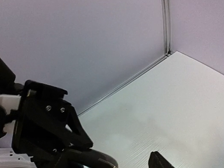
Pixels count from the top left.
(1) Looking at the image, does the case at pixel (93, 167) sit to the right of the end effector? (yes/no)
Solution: No.
